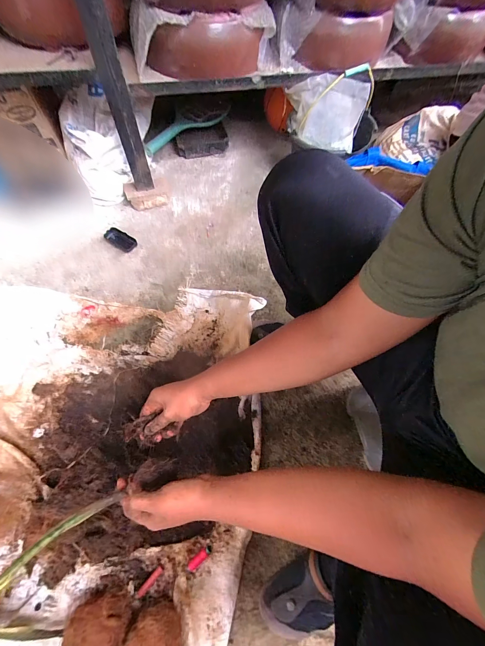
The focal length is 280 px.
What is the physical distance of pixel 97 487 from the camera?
57.8cm

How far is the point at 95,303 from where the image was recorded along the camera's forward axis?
798 mm

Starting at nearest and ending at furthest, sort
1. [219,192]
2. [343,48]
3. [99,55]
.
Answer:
[99,55] → [343,48] → [219,192]

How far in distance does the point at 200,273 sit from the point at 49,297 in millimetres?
434

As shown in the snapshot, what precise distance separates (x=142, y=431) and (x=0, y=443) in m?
0.36

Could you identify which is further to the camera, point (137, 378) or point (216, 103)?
point (216, 103)

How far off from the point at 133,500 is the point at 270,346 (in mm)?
280

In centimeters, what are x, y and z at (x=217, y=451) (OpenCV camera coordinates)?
(-5.6, 28.6, 62.4)

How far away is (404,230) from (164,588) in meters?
0.73

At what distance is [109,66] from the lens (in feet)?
2.12

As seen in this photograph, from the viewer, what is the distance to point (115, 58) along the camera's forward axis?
0.65 m

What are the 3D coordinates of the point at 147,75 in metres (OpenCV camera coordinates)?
(-0.233, -0.607, 0.684)

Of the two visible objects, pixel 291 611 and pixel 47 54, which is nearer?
pixel 291 611

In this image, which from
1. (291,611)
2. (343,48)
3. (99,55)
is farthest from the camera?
(343,48)

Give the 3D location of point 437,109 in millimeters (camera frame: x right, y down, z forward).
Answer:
(593, -648, 849)

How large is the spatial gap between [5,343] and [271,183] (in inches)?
31.55

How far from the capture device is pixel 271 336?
1.486 feet

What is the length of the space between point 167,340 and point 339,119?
754 millimetres

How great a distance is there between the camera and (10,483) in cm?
60.3

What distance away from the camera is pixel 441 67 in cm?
81.0

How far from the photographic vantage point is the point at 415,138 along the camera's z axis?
0.82 metres

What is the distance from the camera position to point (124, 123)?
747mm

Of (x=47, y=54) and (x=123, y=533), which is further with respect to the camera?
(x=47, y=54)
